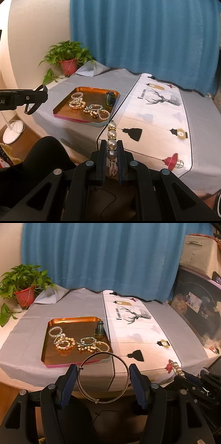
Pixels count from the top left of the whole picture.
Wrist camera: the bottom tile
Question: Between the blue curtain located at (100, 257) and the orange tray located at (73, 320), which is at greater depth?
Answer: The blue curtain is the more distant one.

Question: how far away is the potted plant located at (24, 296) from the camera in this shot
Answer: Roughly 442mm.

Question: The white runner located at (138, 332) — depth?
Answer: The camera is 498mm from the white runner located at (138, 332).

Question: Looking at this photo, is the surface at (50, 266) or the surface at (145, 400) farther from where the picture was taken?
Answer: The surface at (50, 266) is deeper.

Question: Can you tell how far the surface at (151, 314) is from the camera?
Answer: That's 673mm.

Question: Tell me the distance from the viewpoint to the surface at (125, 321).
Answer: About 546mm from the camera.

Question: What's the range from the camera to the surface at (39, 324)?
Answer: Estimated at 429mm.

